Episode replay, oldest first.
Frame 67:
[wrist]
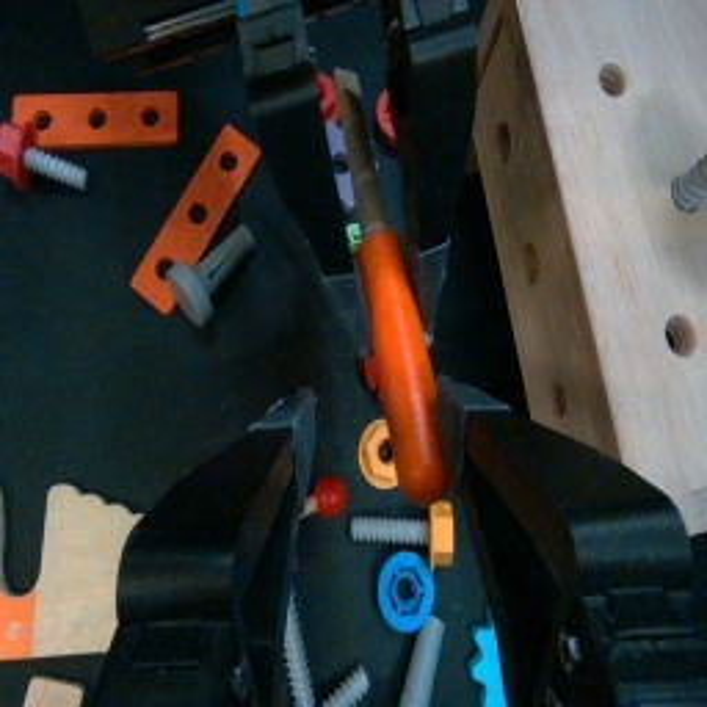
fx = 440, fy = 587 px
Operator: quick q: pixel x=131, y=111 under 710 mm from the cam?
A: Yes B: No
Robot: A
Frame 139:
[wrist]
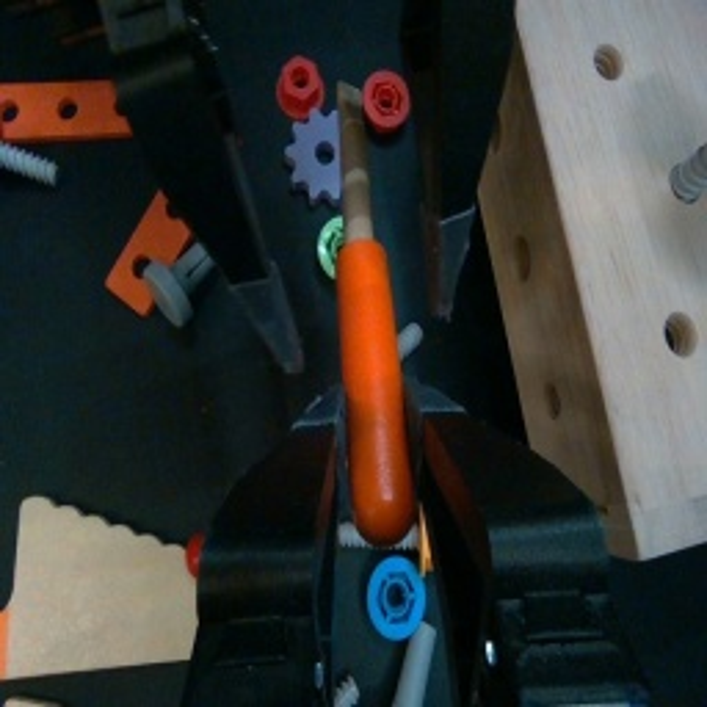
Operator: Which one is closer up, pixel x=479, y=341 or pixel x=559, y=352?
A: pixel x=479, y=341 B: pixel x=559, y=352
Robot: B
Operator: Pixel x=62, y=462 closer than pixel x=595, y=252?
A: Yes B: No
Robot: B
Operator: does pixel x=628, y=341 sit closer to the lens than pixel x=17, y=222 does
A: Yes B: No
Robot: A
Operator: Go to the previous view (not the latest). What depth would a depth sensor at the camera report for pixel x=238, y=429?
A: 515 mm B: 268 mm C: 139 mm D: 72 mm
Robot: B
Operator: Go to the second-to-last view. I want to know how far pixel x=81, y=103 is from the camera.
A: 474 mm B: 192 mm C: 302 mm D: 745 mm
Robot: C
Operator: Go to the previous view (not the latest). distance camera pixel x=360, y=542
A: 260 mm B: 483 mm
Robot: A
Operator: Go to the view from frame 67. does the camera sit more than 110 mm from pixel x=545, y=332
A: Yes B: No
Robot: A
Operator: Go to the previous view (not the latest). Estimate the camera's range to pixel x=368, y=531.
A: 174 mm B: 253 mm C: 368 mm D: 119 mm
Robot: B
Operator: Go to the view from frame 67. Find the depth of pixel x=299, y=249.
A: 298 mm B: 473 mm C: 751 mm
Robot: A
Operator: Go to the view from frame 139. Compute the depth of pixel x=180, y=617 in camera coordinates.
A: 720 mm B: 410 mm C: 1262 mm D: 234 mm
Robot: D
